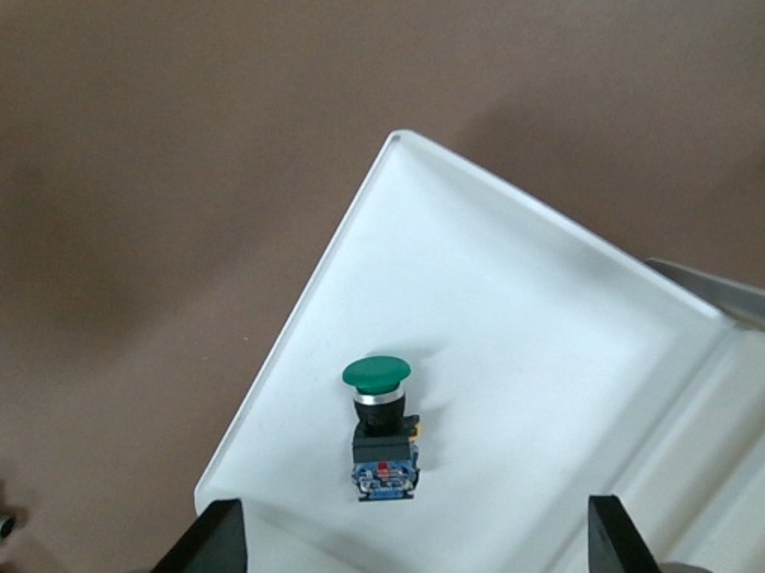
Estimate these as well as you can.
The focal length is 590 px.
[INFO] approach-axis distance from the jaw tips to the button at (x=380, y=419): 0.16 m
[INFO] end effector lateral offset to the button at (x=380, y=419): 0.03 m left
